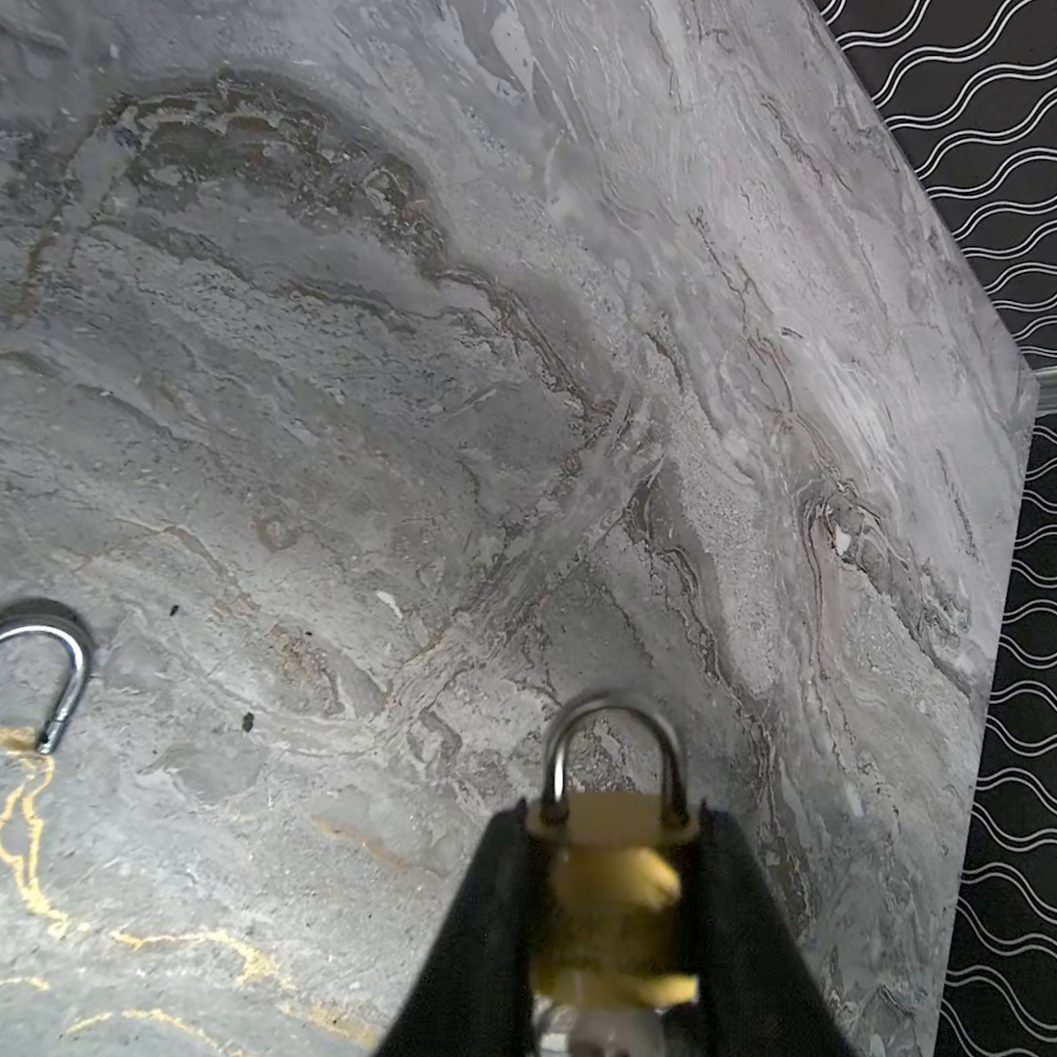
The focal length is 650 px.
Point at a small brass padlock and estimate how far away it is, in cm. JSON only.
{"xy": [611, 975], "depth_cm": 6.6}
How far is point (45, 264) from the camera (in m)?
0.201
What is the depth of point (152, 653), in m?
0.216
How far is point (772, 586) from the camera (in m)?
0.421
